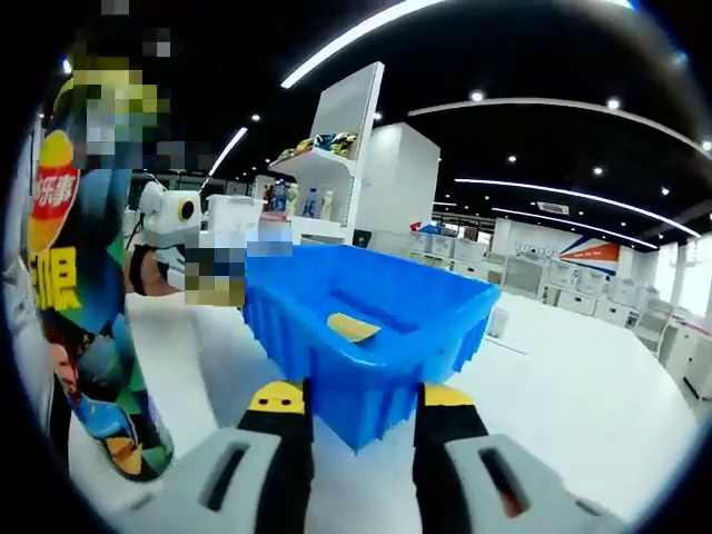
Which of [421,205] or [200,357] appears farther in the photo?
[421,205]

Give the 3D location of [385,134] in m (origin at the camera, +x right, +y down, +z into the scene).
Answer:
(0.254, -1.897, 2.929)

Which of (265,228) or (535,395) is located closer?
(535,395)

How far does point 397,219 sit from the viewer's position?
9.946 feet

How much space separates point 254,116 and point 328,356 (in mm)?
4322

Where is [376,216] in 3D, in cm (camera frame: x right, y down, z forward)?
(11.9, -67.8, 302.9)

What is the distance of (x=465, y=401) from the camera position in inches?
3.08

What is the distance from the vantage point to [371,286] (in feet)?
0.900

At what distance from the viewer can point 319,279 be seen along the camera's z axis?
0.301m

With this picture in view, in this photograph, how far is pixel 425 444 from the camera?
0.198ft

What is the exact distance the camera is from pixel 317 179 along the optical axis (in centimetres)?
140.8

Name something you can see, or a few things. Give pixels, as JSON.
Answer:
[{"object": "chip container", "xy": [85, 323]}, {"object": "blue box", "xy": [367, 323]}]

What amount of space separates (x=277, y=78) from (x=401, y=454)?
11.604ft

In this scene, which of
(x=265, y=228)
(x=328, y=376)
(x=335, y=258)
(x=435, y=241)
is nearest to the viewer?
(x=328, y=376)

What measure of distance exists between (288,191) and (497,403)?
121.2 cm

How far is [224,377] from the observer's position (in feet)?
0.588

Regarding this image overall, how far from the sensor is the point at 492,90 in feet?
6.148

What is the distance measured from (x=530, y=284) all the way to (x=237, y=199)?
7.603 feet
